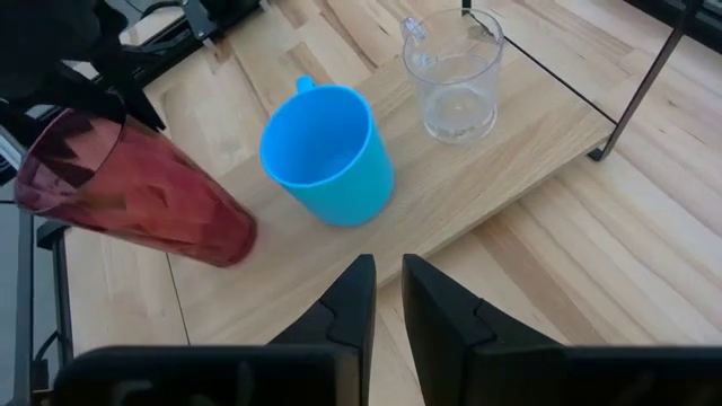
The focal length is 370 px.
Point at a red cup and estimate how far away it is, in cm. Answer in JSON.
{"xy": [108, 179], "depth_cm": 21.9}
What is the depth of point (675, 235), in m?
0.288
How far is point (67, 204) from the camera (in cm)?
21.4
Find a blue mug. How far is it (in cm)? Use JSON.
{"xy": [324, 157], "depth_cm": 33.8}
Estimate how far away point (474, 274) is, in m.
0.321
